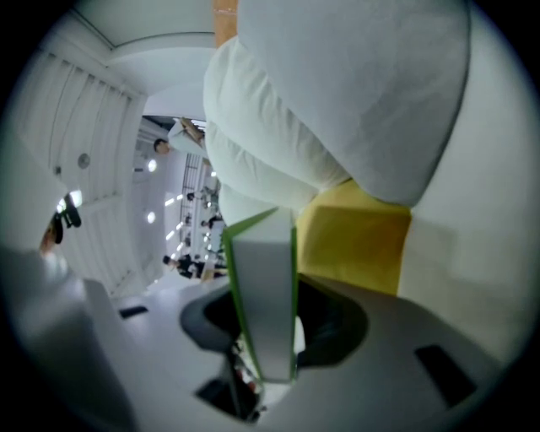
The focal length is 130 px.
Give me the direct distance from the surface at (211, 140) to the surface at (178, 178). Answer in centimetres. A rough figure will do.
769 cm.
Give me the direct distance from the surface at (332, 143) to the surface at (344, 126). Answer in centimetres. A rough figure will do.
3 cm.
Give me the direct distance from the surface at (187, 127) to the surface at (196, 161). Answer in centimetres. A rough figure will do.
640 cm.
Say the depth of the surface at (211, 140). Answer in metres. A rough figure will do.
0.29 m.
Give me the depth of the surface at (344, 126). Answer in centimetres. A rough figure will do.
10 cm.
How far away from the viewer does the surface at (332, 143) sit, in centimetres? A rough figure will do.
13 cm.
